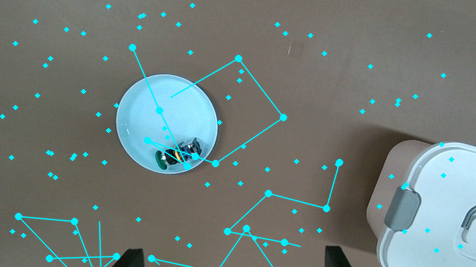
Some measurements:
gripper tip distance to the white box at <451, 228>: 16.7 in
